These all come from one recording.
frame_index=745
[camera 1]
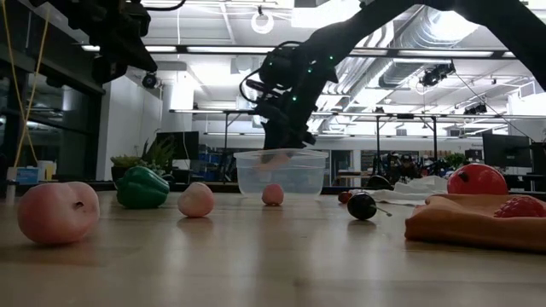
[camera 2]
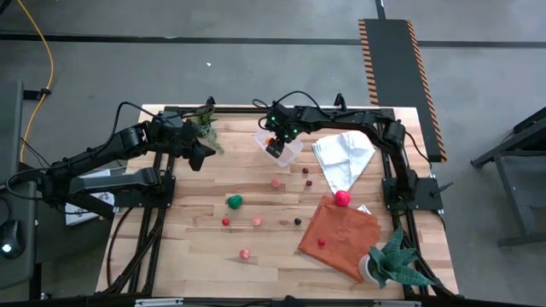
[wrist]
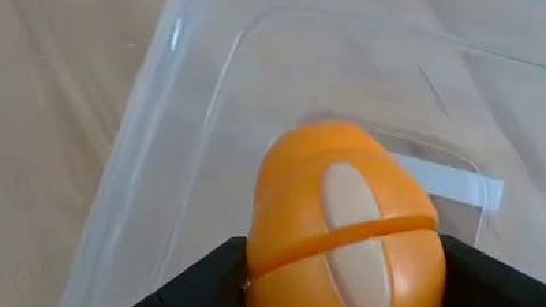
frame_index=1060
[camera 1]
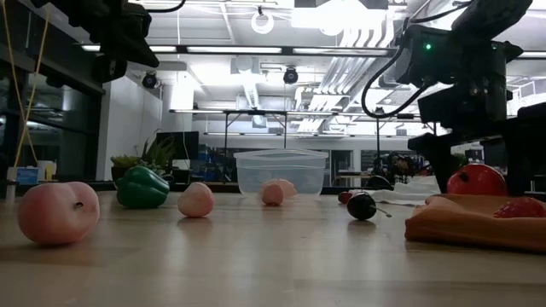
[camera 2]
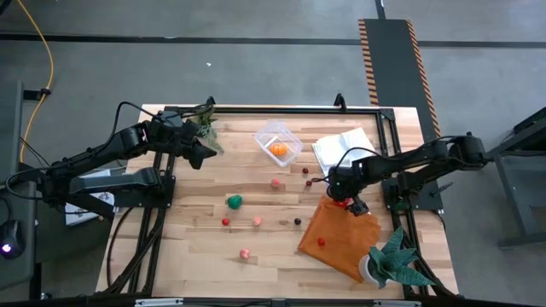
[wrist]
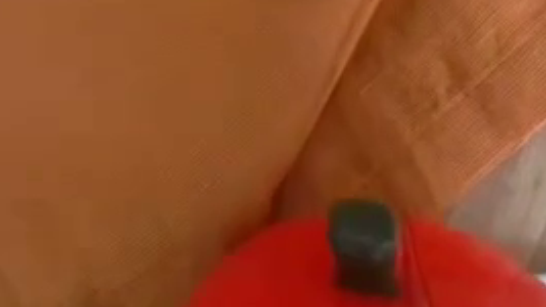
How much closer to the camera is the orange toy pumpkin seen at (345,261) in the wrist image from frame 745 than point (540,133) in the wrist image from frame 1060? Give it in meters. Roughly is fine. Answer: 0.04m
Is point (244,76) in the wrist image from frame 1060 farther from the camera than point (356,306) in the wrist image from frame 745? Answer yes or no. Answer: yes
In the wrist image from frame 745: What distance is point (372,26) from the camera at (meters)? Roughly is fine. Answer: 0.18m
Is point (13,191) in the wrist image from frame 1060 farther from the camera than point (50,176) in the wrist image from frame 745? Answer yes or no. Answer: no
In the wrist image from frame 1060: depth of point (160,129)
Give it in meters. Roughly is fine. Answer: 0.12m
